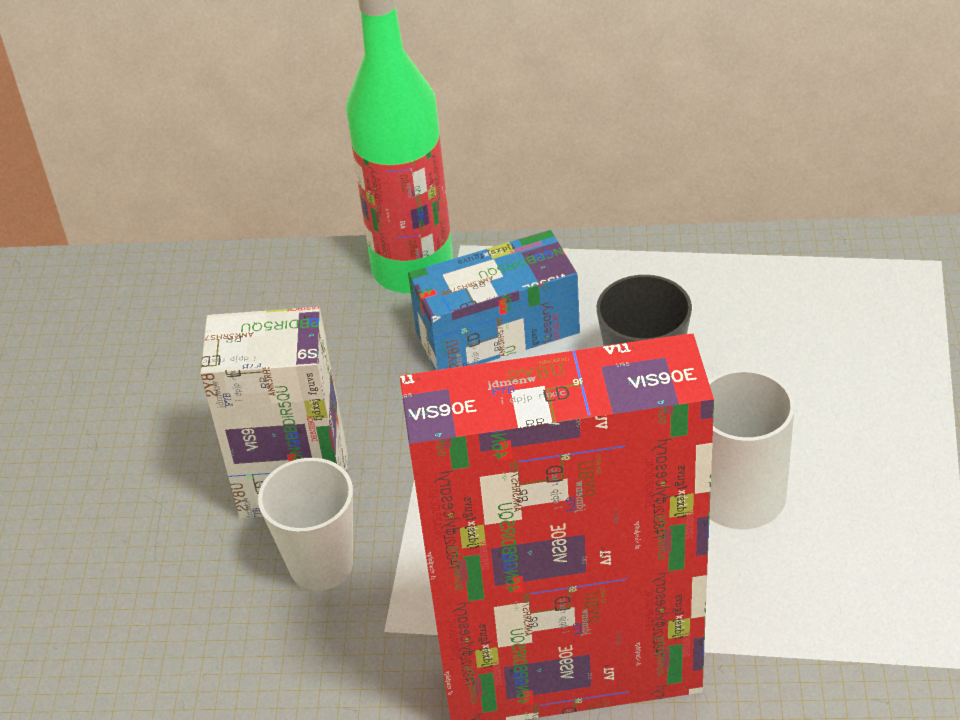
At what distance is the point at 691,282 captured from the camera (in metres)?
1.552

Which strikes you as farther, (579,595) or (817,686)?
(817,686)

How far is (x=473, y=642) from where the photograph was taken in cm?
117.3

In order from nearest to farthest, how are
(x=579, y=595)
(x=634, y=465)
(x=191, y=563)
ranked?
(x=634, y=465), (x=579, y=595), (x=191, y=563)

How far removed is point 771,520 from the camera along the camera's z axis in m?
1.358

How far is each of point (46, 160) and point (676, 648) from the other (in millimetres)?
1038

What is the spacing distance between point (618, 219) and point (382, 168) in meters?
0.556

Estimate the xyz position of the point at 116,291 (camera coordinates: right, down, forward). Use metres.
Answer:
(-0.335, -0.063, 1.598)

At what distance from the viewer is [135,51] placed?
1.818 meters

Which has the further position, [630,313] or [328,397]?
[630,313]

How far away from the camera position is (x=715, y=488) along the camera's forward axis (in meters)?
1.333

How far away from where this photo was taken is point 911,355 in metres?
1.472

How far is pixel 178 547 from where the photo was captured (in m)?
1.383

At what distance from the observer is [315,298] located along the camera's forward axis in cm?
157.3

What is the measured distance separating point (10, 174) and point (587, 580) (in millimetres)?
1823

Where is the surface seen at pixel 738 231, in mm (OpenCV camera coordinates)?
(238, -118, 1595)

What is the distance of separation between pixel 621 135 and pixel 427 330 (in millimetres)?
502

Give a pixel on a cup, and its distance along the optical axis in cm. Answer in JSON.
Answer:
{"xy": [309, 505], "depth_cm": 134.9}
